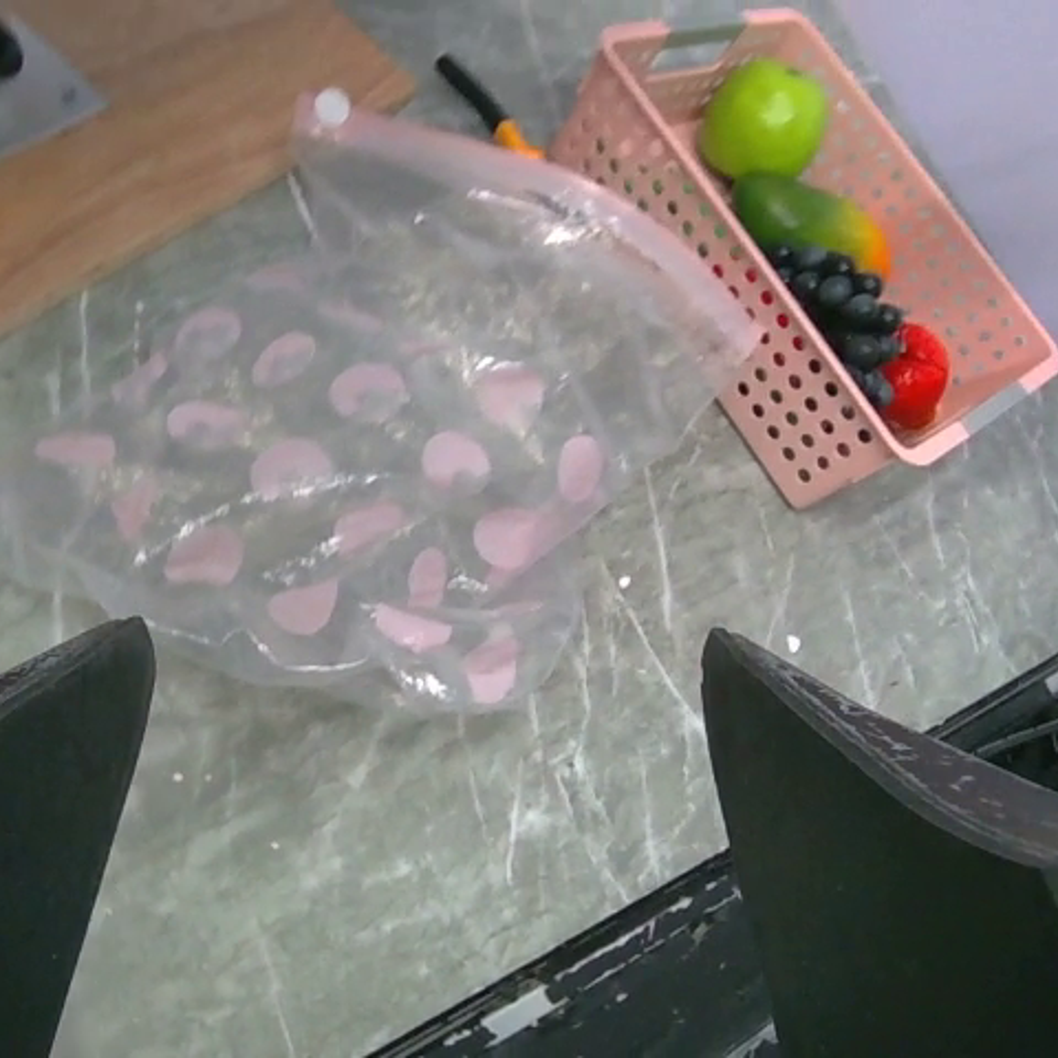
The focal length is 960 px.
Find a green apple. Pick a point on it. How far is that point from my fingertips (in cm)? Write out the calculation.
Where the fingertips would meet: at (425, 647), depth ≈ 14.9 cm
Green apple: at (768, 109), depth ≈ 59.8 cm
Ahead = object depth - fingertip depth = 59.8 - 14.9 = 44.9 cm
Right of the fingertips ≈ 19.8 cm
Down from the fingertips ≈ -28.7 cm
Total distance = √(ahead² + right² + down²) = √(44.9² + 19.8² + (-28.7)²) = 56.8 cm
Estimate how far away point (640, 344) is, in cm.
41.9
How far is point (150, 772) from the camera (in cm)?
35.0
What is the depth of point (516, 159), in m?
0.409
